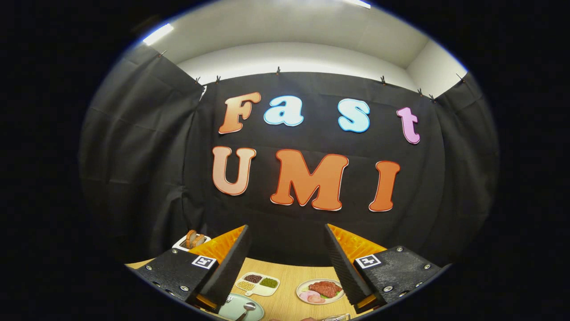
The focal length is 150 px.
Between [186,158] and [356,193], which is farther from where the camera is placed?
[186,158]

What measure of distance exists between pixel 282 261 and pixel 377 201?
2.198ft

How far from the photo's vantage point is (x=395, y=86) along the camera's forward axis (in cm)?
66.9

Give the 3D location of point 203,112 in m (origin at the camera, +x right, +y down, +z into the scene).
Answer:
(-0.679, -0.492, 0.953)

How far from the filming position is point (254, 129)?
0.832m

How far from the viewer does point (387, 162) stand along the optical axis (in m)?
0.640

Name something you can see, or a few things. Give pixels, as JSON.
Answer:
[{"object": "square black-and-white marker", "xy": [204, 262]}]

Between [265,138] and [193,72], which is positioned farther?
[193,72]

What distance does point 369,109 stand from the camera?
2.280 feet

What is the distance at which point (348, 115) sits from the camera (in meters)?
0.720

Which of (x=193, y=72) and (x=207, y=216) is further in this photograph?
(x=193, y=72)

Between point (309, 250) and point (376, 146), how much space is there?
28.93 inches

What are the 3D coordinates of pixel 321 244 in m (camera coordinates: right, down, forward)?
(0.178, 0.483, 0.661)

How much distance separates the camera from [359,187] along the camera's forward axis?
0.661 metres

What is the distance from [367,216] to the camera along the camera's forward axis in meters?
0.634

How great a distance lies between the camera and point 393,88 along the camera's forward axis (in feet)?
2.200

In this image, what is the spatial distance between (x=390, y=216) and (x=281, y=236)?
61.8 centimetres

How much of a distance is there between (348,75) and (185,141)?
53.52 inches
